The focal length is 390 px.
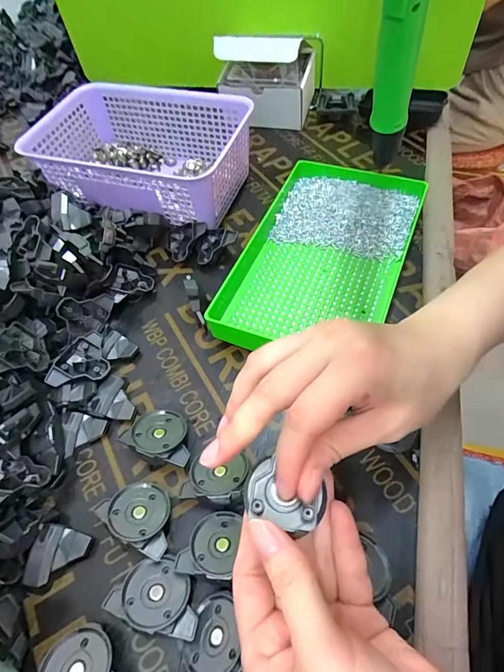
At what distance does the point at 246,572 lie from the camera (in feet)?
0.63

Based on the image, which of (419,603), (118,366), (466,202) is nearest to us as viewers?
(419,603)

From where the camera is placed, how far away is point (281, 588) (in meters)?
0.17

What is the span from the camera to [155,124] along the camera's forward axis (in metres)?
0.51

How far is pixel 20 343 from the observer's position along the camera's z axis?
33.9 centimetres

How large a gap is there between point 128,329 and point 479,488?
1.319 feet

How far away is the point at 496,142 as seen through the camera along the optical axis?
95.4cm

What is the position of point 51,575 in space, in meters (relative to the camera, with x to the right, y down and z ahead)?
(-0.139, 0.166, 0.270)

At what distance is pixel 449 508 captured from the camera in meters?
0.27

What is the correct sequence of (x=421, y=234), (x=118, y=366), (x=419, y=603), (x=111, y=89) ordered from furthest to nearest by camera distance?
(x=111, y=89)
(x=421, y=234)
(x=118, y=366)
(x=419, y=603)

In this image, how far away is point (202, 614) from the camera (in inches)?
9.70

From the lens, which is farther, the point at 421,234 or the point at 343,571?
the point at 421,234

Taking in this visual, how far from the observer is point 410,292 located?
0.39 metres

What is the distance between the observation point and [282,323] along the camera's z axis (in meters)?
0.36

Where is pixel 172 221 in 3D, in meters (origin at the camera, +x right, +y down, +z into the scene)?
(-0.090, -0.131, 0.445)

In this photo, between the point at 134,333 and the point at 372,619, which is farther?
the point at 134,333

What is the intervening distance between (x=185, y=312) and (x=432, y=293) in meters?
0.24

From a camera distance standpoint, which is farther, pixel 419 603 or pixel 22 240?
pixel 22 240

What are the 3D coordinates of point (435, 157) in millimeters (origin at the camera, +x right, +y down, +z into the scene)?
(231, -224, 490)

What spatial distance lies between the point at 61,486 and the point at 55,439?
0.04 meters

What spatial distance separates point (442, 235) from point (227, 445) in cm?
34.1

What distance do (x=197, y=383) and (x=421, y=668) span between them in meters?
0.24

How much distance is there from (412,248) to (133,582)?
0.39 metres
